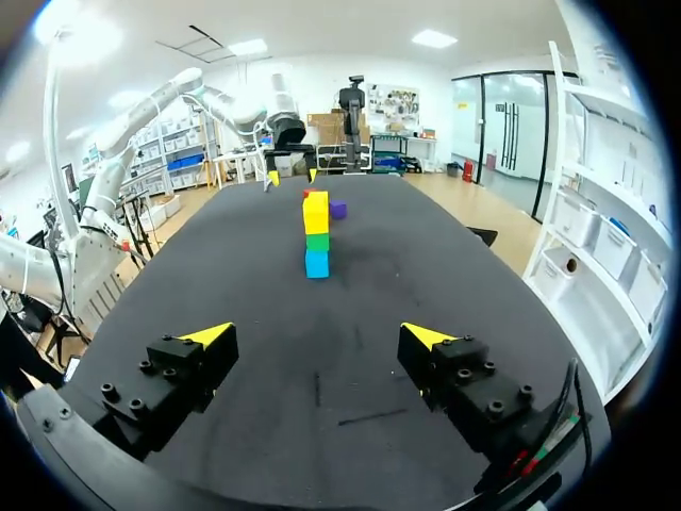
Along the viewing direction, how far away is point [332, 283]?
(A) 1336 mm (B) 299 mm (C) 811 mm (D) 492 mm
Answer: (B)
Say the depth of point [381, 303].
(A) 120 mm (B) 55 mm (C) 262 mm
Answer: (C)
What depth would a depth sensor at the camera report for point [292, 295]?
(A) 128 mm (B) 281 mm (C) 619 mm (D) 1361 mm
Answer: (B)
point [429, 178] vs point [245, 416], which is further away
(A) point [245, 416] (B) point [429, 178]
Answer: (B)
